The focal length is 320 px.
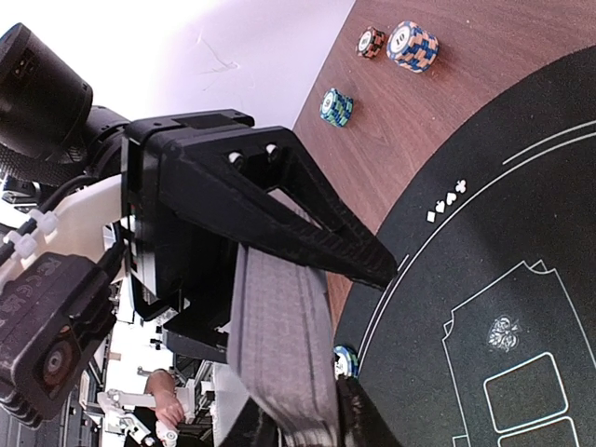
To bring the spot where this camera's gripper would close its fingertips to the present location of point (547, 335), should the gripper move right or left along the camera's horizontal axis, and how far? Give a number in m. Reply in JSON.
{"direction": "right", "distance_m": 0.120}

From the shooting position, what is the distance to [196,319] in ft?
0.450

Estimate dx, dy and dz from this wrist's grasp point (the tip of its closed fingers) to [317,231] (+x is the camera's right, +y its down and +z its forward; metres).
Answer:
(0.003, -0.051, 0.006)

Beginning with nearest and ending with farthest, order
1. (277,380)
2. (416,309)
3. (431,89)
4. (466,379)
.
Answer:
(277,380), (466,379), (416,309), (431,89)

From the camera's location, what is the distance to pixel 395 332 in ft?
0.735

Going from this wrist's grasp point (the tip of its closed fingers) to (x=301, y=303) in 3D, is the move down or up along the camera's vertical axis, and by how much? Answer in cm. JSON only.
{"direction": "up", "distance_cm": 3.2}

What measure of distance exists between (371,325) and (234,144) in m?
0.204

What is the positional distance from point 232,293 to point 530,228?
0.530 feet

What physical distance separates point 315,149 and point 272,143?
13.01 inches

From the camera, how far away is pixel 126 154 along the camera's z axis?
10.0 centimetres

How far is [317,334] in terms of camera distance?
78mm

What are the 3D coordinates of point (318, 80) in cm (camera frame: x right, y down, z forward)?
(2.5, -22.8, 48.0)

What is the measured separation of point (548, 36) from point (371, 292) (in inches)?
9.40

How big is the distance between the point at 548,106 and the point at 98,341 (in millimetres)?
239

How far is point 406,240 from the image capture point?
9.25 inches

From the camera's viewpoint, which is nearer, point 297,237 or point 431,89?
point 297,237

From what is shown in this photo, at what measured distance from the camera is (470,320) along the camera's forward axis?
0.540 ft

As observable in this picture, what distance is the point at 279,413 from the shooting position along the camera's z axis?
0.064 m

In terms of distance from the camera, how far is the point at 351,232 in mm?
110

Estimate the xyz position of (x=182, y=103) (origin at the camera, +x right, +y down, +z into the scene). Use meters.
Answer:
(-0.228, -0.223, 0.545)

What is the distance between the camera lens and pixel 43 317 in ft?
0.200

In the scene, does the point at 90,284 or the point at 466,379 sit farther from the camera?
the point at 466,379

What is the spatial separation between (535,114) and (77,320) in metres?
0.230

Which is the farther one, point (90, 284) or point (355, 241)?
point (355, 241)

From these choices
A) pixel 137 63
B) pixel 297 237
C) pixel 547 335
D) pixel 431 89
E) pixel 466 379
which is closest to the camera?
pixel 297 237

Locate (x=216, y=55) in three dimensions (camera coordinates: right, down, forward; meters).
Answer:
(-0.148, -0.285, 0.479)

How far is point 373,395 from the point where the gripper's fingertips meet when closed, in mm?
169
